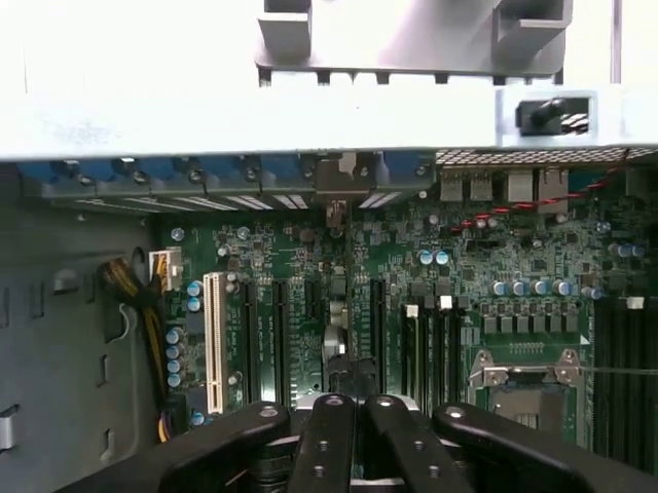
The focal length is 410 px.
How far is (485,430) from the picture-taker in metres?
0.093

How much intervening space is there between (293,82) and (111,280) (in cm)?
17.1

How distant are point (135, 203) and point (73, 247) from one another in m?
0.033

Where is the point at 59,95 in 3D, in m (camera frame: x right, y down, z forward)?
(-0.070, -0.041, 0.104)

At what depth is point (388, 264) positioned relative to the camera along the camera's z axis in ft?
0.840

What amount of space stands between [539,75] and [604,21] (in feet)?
0.193

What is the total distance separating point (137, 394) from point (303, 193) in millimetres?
165

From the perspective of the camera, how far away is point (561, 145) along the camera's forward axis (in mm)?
108

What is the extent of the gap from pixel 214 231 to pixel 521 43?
225mm

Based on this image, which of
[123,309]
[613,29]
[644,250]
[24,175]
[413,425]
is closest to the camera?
[413,425]

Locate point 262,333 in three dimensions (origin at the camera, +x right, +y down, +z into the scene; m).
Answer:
(-0.041, 0.052, 0.256)

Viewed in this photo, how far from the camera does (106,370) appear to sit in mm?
203

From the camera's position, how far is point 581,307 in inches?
10.13

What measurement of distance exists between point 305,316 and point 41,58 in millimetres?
246

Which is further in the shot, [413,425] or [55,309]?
[55,309]

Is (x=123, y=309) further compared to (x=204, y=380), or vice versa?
(x=204, y=380)

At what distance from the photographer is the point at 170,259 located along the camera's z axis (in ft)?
0.773

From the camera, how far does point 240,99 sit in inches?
4.11

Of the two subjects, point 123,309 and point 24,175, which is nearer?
point 24,175

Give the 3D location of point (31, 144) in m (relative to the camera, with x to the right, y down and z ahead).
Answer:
(-0.078, -0.028, 0.106)

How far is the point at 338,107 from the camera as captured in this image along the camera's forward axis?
0.344ft

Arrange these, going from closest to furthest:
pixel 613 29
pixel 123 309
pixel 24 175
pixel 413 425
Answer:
1. pixel 413 425
2. pixel 24 175
3. pixel 123 309
4. pixel 613 29

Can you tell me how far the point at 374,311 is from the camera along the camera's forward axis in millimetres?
253
